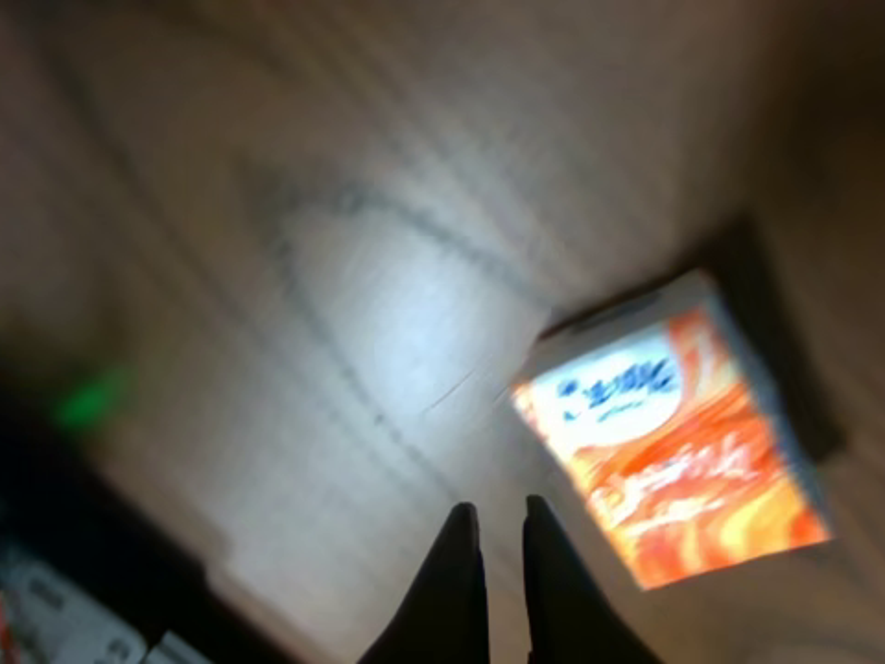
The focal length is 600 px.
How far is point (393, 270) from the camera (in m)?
0.177
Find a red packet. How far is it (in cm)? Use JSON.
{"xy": [646, 403], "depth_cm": 14.1}
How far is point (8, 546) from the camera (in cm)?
24.1
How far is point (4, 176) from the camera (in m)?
0.197
